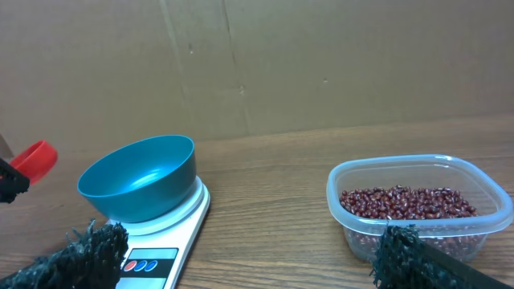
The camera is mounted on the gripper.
<question>how much to nudge the hand left or right for the white scale @ (163, 236)
Reply in plain English.</question>
<answer>Looks like 0.123 meters left.</answer>
<question>The bowl @ (138, 193) within 0.4 meters of the fingers' ends? Write 1 for yes and 0 for no.</question>
<answer>1</answer>
<question>From where this photo was taken, how far away is the red cup @ (34, 161)? Reply in plain English.</question>
<answer>Roughly 0.309 meters.</answer>
<question>left or right of the gripper, the red cup @ (34, 161)? Reply in plain English.</question>
<answer>My answer: left.</answer>
